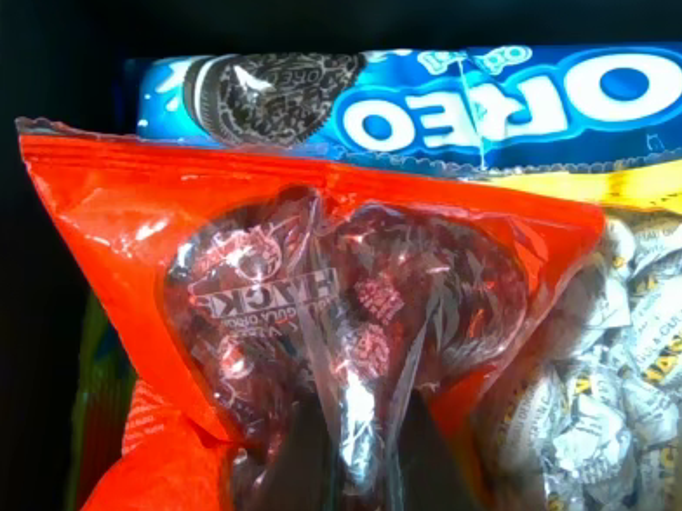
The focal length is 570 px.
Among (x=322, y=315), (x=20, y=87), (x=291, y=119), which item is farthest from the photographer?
(x=291, y=119)

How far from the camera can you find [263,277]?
8.7 cm

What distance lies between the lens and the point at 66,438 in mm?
131

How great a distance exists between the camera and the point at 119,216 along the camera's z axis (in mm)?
89

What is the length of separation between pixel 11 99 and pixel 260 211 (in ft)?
0.200

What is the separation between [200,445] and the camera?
0.319 ft

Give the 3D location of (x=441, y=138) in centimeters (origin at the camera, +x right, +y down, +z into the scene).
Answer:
(2.4, -2.9, 13.6)

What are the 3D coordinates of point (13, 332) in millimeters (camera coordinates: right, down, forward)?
(-64, 15, 112)

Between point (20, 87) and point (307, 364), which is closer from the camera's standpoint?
point (307, 364)

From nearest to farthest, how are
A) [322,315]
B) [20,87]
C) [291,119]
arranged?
[322,315], [20,87], [291,119]

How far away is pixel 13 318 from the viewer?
0.368ft

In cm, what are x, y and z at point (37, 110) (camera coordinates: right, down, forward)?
(-6.4, -3.1, 11.8)

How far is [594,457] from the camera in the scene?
0.103 metres

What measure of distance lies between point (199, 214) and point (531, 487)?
0.076m

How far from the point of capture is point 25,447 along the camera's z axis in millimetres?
117

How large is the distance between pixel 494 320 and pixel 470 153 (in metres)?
0.054

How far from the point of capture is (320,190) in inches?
3.53

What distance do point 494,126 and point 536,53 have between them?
0.023 metres

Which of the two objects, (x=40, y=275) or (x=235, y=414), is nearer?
(x=235, y=414)

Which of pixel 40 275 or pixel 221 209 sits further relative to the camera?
pixel 40 275

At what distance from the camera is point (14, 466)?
11.4 centimetres

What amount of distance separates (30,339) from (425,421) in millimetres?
84

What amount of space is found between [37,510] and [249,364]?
0.224 ft
